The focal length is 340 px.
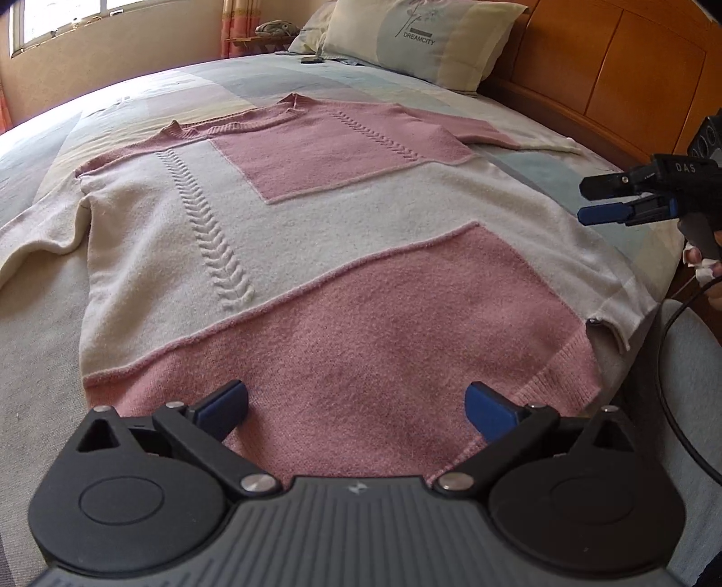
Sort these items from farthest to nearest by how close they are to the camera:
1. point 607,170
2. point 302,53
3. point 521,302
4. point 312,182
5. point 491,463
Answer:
point 302,53 → point 607,170 → point 312,182 → point 521,302 → point 491,463

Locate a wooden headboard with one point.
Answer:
(632,76)

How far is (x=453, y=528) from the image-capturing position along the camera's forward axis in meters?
0.047

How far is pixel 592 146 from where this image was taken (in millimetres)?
618

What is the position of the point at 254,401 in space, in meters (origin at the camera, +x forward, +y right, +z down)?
(0.144, -0.047, 0.044)

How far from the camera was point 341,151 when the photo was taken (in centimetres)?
33.1

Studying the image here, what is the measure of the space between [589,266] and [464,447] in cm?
21.8

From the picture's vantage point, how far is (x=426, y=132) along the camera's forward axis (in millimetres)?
387

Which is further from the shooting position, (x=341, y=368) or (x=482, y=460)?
(x=341, y=368)

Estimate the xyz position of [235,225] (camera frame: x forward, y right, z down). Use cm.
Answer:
(22.4, -8.8, -5.6)

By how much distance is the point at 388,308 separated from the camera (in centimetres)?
18.8

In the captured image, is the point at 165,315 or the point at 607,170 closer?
the point at 165,315

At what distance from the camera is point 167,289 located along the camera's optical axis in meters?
0.179

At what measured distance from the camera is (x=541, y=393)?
0.162 meters

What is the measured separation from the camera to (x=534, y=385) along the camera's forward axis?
6.49 inches

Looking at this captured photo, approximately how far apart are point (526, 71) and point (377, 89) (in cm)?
47.8

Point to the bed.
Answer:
[533,149]

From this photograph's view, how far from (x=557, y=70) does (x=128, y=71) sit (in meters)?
2.333

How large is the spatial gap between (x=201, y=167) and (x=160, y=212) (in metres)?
0.091
